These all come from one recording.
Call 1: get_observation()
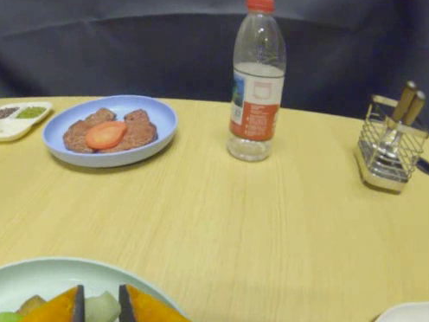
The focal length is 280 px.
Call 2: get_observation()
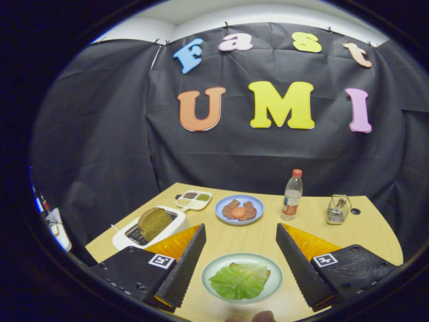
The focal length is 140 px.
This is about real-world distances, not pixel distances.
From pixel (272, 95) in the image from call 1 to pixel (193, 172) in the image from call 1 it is 15.1 cm.
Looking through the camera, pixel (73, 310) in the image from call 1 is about 9.6 cm away.
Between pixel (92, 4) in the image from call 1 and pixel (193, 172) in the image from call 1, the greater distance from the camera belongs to pixel (92, 4) in the image from call 1.
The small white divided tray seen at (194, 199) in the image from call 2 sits 69.7 cm from the camera.
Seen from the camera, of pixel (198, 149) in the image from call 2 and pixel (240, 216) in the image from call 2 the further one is pixel (198, 149) in the image from call 2.
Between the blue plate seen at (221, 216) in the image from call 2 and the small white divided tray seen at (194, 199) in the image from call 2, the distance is 19.7 cm.
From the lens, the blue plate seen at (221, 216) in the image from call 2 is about 55.1 cm away.
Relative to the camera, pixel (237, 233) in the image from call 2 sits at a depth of 44.3 cm.
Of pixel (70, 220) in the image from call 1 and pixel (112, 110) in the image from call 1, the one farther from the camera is pixel (112, 110) in the image from call 1.
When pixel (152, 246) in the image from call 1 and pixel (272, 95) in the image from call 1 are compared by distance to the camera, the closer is pixel (152, 246) in the image from call 1.
